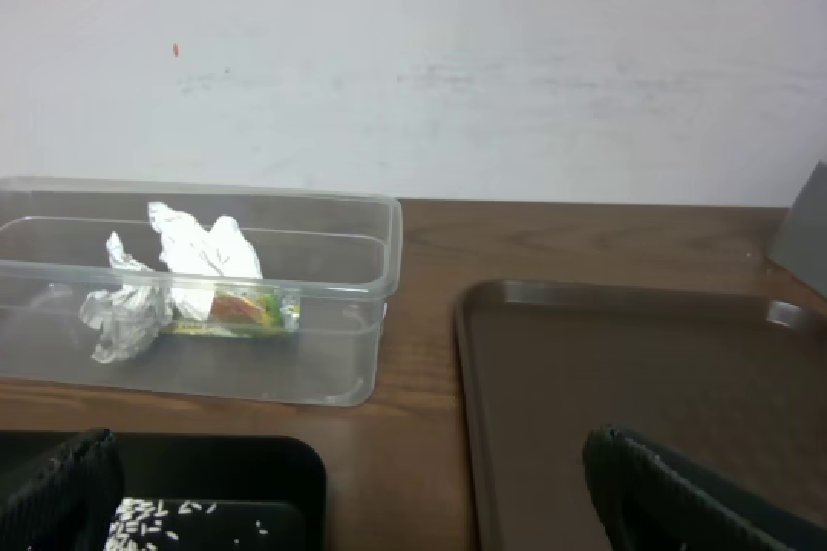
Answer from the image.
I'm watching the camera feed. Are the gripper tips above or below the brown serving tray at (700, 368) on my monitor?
Below
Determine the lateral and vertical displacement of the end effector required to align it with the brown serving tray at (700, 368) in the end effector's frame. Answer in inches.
Right by 10.0 inches, then down by 5.8 inches
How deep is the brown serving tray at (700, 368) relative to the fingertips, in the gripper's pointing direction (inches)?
8.8 inches
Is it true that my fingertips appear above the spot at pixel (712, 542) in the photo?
Yes
